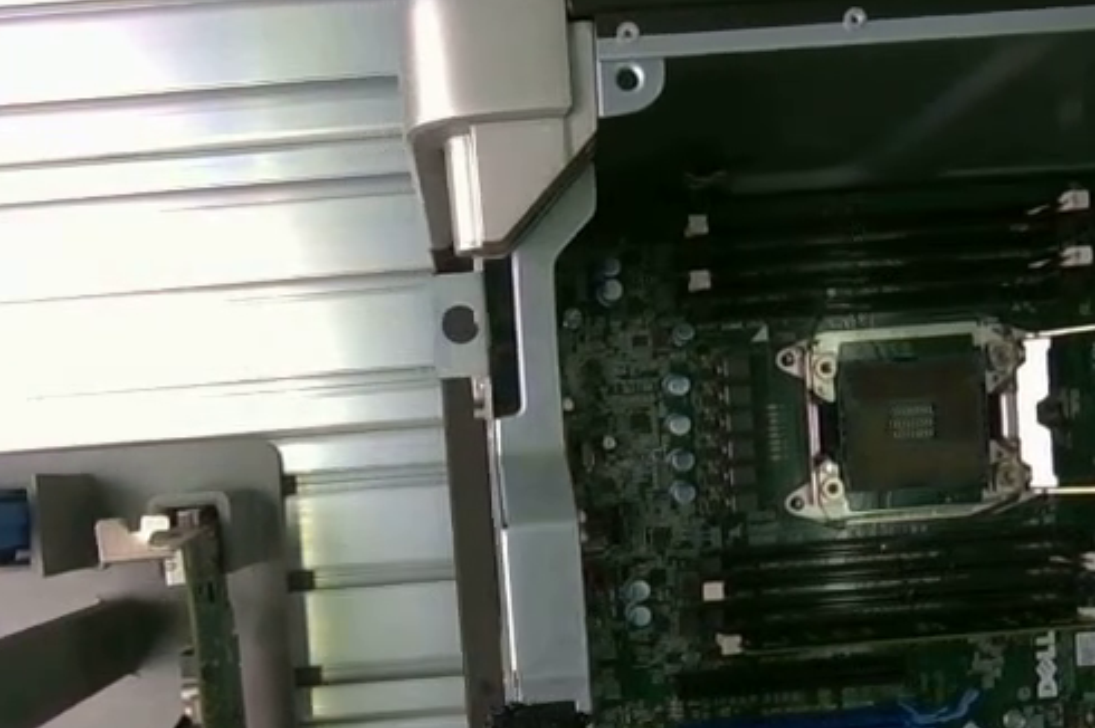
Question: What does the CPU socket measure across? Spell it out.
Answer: eighty-one millimetres

